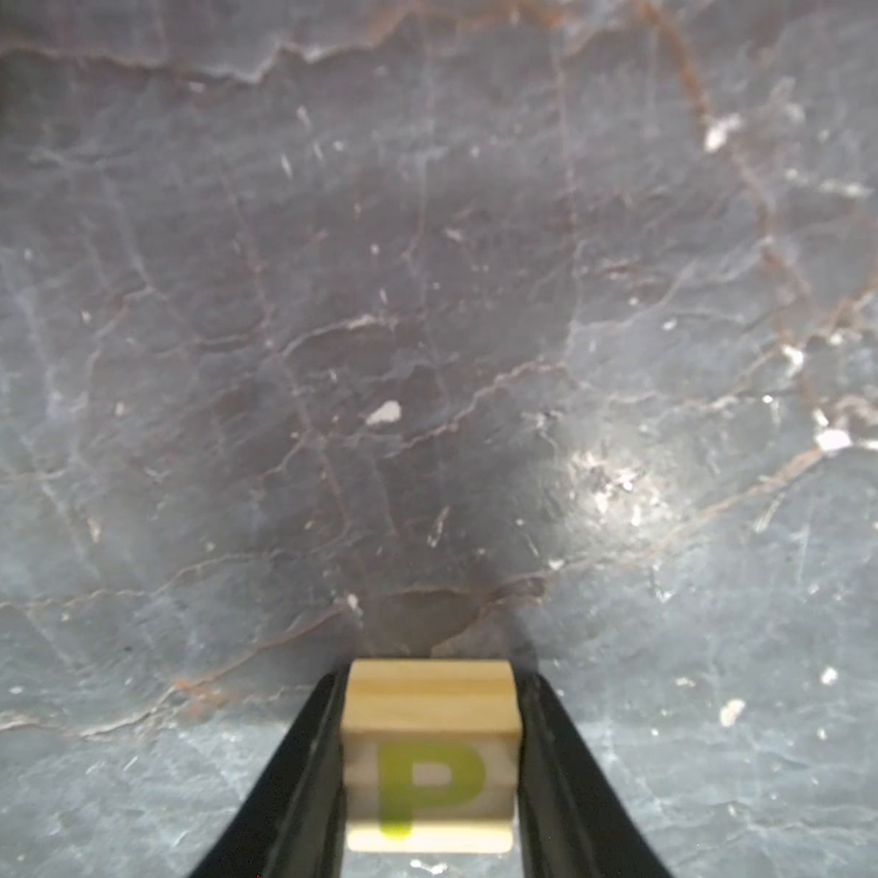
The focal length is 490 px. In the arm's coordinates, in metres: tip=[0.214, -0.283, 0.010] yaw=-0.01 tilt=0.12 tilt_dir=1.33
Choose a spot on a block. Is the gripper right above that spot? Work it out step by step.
Block: pixel (431, 721)
Where the gripper would land: (430, 703)
Offset right in the picture ≈ 0.000 m
Offset up in the picture ≈ 0.009 m (as if seen from straight overhead; perspective puts the point's pixel below the landing spot)
Picture right, in the arm's axes = (cos(yaw), sin(yaw)) = (cos(-0.01), sin(-0.01)) = (1.000, -0.010)
Picture up, in the arm's axes = (-sin(yaw), cos(yaw)) = (0.010, 1.000)
Move = offset right * picture right + offset up * picture up = 0.000 * (1.000, -0.010) + 0.009 * (0.010, 1.000) = (0.000, 0.009) m
Target = tip + move = (0.214, -0.283) + (0.000, 0.009) = (0.214, -0.274) m
Distance to move = sqrt(0.000^2 + 0.009^2) = 0.009 m
Lined up (within 0.02 m)? 0.009 < 0.02, so yes
